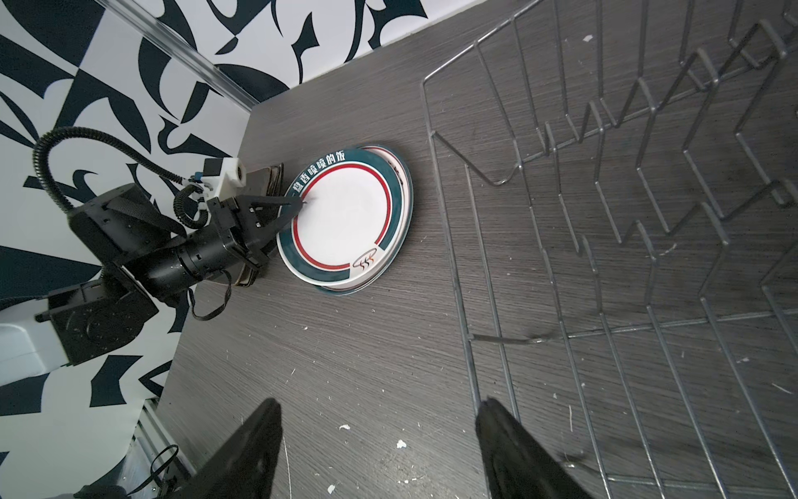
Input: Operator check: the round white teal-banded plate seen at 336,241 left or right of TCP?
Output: left
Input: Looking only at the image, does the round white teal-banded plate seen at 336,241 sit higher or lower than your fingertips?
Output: higher
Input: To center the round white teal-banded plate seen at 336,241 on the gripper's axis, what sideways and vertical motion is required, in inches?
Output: left by 2.2 inches; down by 2.9 inches
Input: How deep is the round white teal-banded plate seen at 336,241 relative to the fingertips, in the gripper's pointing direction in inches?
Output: 11.3 inches
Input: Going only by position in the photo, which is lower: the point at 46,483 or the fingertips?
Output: the point at 46,483
